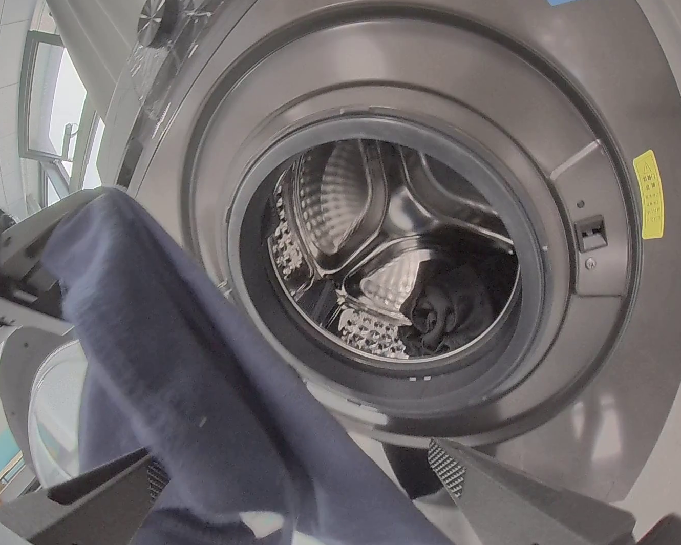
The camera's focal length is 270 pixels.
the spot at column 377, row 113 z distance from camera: 16.9 centimeters
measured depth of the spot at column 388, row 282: 57.8 centimeters
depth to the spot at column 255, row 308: 31.9 centimeters
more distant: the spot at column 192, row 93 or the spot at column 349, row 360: the spot at column 349, row 360
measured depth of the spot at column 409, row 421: 30.8 centimeters
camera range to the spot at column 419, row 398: 28.6 centimeters
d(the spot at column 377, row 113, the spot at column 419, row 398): 28.5 centimeters
